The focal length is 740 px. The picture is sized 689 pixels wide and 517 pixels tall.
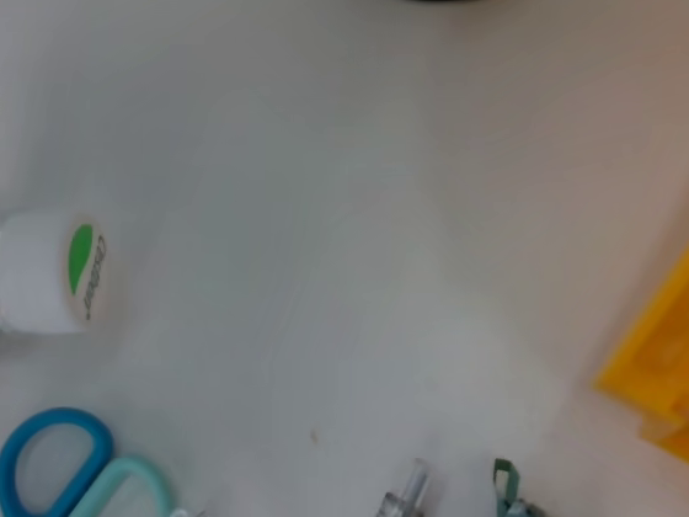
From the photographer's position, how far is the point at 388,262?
21.6 cm

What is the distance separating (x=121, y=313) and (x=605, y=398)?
13.8 centimetres

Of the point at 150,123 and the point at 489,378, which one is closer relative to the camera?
the point at 489,378

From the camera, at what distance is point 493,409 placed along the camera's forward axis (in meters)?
0.20

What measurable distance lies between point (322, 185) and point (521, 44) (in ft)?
0.24

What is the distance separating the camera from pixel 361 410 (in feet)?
0.67

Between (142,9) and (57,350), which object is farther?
(142,9)

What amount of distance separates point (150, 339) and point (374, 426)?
0.07 metres

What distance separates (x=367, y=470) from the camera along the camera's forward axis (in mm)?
200

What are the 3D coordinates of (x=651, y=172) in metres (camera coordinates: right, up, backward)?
(0.087, 0.024, -0.215)

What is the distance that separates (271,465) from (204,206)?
8.0 centimetres

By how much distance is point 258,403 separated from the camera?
208 mm

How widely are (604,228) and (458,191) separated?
0.04 metres

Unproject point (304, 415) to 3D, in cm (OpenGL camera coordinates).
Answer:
(-1.1, -4.3, -20.6)

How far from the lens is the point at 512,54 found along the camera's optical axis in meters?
0.23

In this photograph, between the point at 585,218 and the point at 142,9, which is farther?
the point at 142,9

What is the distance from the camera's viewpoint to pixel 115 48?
24.7 cm

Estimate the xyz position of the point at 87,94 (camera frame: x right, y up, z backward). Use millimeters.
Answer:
(-83, 53, -243)

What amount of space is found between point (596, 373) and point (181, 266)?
12.1 cm

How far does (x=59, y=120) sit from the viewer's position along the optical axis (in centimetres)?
24.1

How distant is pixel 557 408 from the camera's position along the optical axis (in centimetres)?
19.9
